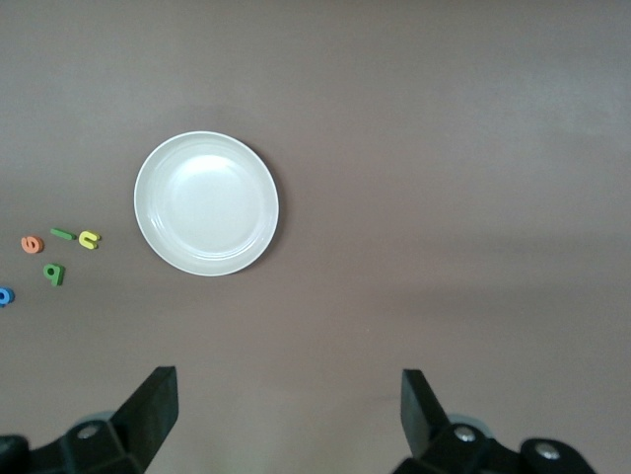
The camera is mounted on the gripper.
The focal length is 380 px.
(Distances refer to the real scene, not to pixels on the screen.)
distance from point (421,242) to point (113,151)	45.4 cm
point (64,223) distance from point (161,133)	20.1 cm
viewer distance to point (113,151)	53.2 cm
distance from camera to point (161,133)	52.5 cm
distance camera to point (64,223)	55.6 cm
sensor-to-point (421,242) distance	54.8 cm
